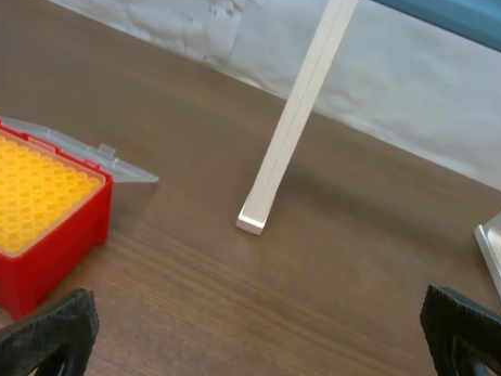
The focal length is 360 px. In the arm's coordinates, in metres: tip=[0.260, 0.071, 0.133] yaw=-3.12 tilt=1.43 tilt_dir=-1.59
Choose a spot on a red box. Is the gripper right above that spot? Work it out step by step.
Red box: at (3, 197)
Where the gripper would land: below the image
Gap right in the image ≈ -0.132 m
Gap up in the image ≈ 0.096 m
Image right, in the arm's axes = (cos(yaw), sin(yaw)) = (cos(-3.12), sin(-3.12)) = (-1.000, -0.022)
Image up, in the arm's axes = (-sin(yaw), cos(yaw)) = (0.022, -1.000)
Move = gap right × image right + gap up × image up = -0.132 × (-1.000, -0.022) + 0.096 × (0.022, -1.000) = (0.134, -0.093) m
Target = tip + move = (0.260, 0.071) + (0.134, -0.093) = (0.394, -0.022) m
Length of the move = √(0.134² + (-0.093)²) = 0.163 m
Lined up (within 0.02 m)? 0.163 ≥ 0.02, so no
